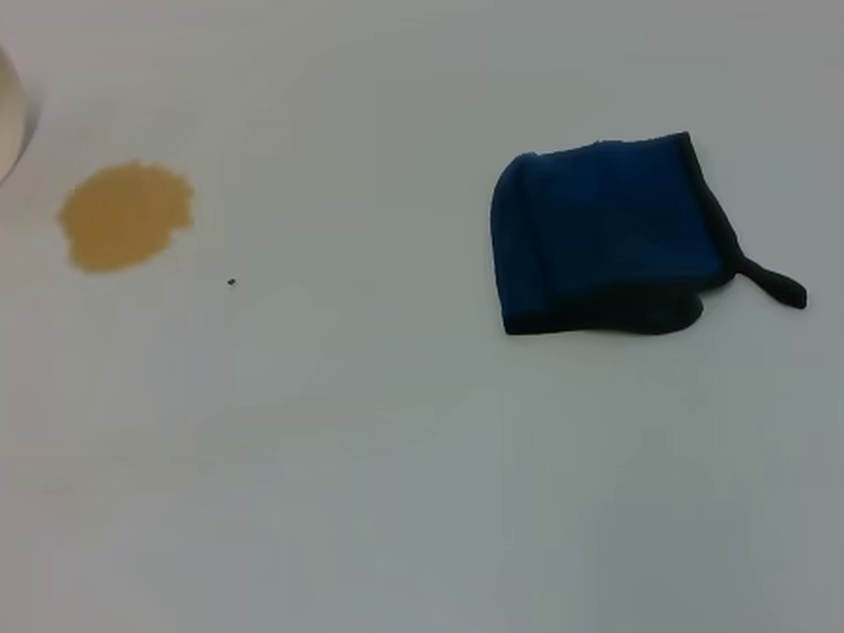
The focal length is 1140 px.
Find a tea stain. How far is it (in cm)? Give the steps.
Pixel: (128, 218)
Edges: (67, 235), (191, 193)
Span in pixels = √((191 − 67)² + (235 − 193)²) = 131 px
Actual span ≈ 6.9 cm
Distance = focal length × actual span / span in pixels = 1140 × 6.9 / 131 = 60.0 cm
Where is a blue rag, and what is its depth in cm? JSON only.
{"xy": [616, 236], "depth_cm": 59.6}
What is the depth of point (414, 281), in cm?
59.8
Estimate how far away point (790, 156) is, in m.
0.645
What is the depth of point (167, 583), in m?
0.507
